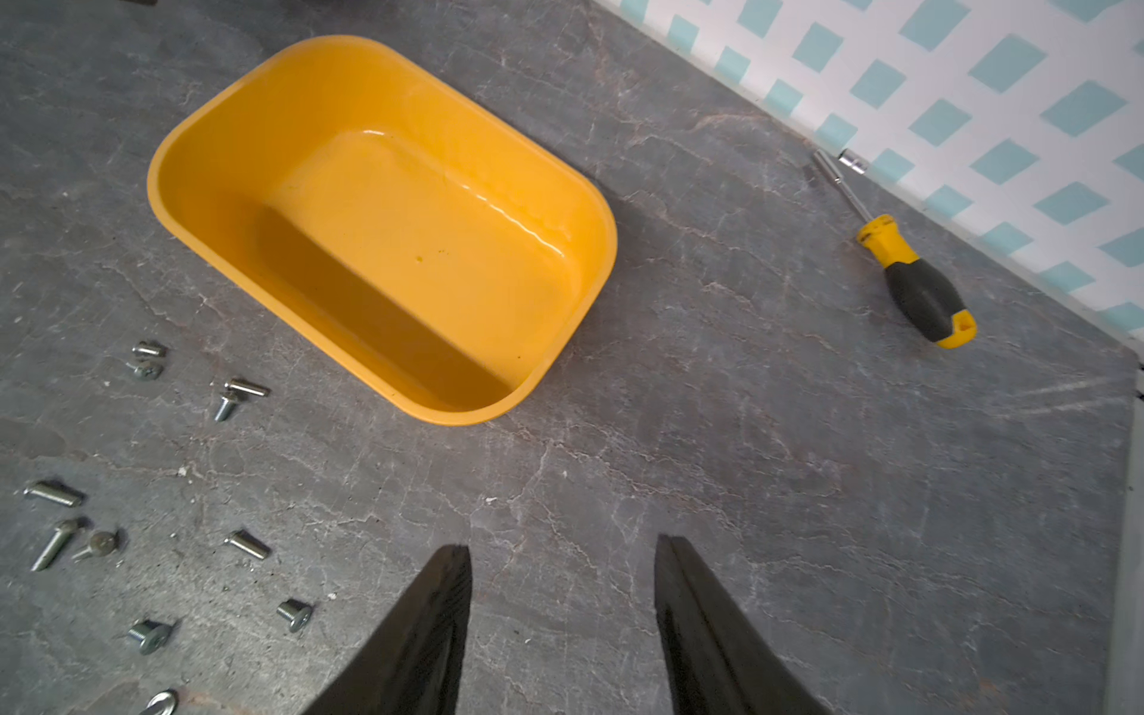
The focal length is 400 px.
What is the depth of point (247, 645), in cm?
20.9
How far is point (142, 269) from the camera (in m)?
0.264
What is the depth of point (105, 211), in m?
0.273
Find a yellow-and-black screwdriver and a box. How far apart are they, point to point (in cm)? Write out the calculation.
Yellow-and-black screwdriver: at (916, 285), depth: about 31.1 cm
Box: at (397, 236), depth: about 29.1 cm
Gap across the image: about 39.7 cm
Depth gap = 31.1 - 29.1 = 2.0 cm
Distance = sqrt(gap across the image^2 + depth gap^2) = sqrt(39.7^2 + 2.0^2) = 39.8 cm
